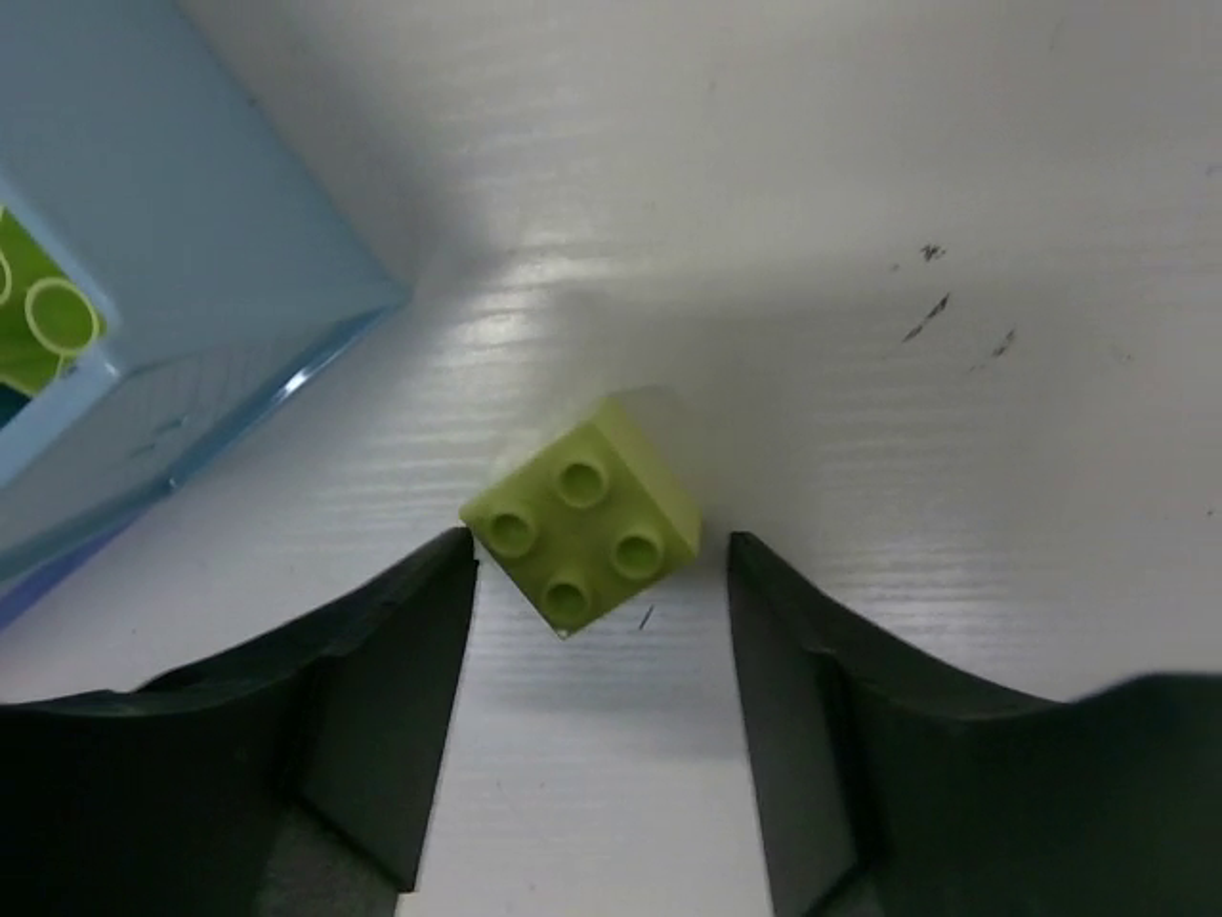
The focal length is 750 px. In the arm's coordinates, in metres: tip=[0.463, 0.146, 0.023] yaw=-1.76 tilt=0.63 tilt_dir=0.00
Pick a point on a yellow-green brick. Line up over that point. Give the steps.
Yellow-green brick: at (42, 308)
Going straight down, the gripper lands at: (598, 549)
Error right in the image ≈ -0.088 m
Error up in the image ≈ 0.047 m
Image right, in the arm's axes = (cos(yaw), sin(yaw)) = (cos(-1.76), sin(-1.76)) = (-0.188, -0.982)
Image up, in the arm's axes = (-sin(yaw), cos(yaw)) = (0.982, -0.188)
Move = error right * image right + error up * image up = -0.088 * (-0.188, -0.982) + 0.047 * (0.982, -0.188) = (0.063, 0.078) m
Goal = tip + move = (0.463, 0.146) + (0.063, 0.078) = (0.526, 0.224) m
Length of the move = sqrt(0.063^2 + 0.078^2) = 0.100 m
Lined up already (within 0.02 m)? 0.100 >= 0.02, so no
